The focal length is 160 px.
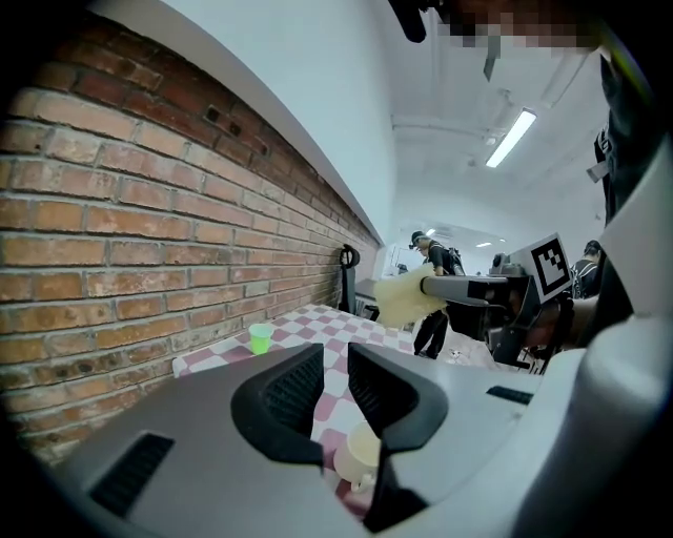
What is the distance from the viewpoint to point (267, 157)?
0.446 metres

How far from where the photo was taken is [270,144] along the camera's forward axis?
1.436ft

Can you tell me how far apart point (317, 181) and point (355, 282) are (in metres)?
1.495

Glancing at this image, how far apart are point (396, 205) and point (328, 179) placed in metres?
2.999

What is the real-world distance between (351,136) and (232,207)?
25.80 inches

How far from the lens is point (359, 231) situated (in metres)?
1.677

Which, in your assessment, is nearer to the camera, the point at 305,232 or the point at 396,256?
the point at 305,232

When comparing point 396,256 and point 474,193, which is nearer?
point 474,193

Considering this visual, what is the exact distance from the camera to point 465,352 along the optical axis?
2031 mm

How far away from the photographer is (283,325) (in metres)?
0.643

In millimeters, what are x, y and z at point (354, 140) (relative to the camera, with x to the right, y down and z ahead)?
(93, -666, 703)

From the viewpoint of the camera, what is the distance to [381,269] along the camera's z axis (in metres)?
3.305

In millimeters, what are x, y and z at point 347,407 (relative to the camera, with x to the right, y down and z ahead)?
(25, 340, 313)

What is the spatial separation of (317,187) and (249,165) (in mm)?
410

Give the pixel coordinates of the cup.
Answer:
[363,449]

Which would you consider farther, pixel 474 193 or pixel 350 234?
pixel 474 193

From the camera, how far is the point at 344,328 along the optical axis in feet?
2.454

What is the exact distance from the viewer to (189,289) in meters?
0.321
